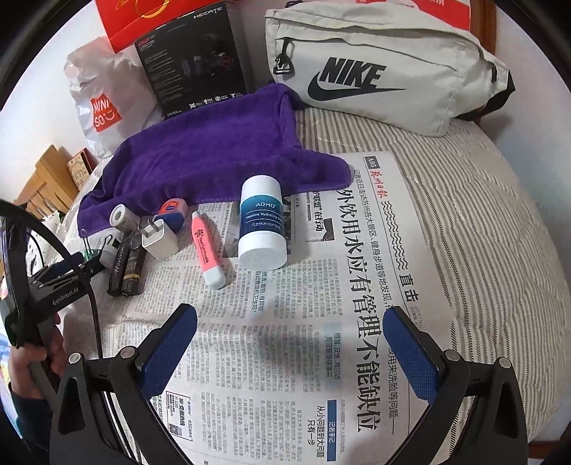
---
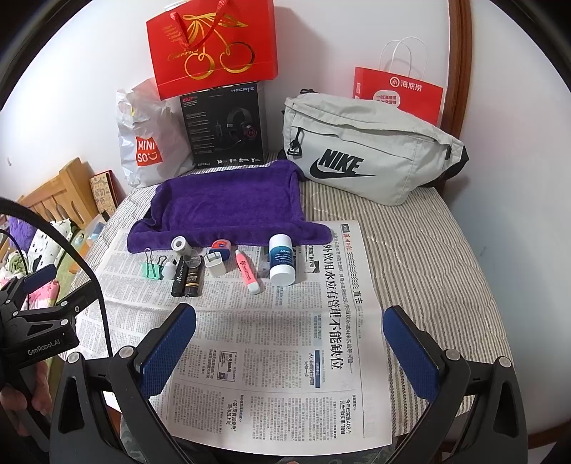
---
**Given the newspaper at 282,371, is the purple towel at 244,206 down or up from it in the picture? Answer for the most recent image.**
up

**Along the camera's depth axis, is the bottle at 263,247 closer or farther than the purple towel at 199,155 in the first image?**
closer

